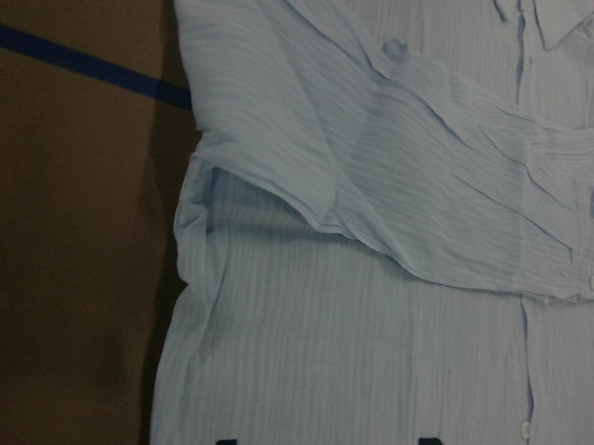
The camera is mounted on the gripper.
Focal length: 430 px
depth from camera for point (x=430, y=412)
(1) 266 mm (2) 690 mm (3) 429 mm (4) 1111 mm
(1) 266 mm

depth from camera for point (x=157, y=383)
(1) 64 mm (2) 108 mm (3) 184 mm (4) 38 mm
(3) 184 mm

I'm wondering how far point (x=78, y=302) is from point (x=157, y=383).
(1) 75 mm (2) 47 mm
(2) 47 mm

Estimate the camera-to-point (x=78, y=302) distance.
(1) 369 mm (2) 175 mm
(2) 175 mm

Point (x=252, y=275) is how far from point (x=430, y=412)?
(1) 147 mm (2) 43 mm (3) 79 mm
(1) 147 mm

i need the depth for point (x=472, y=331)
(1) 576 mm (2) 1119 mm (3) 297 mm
(3) 297 mm

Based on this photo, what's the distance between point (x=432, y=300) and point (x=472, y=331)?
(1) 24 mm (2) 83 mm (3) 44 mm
(3) 44 mm

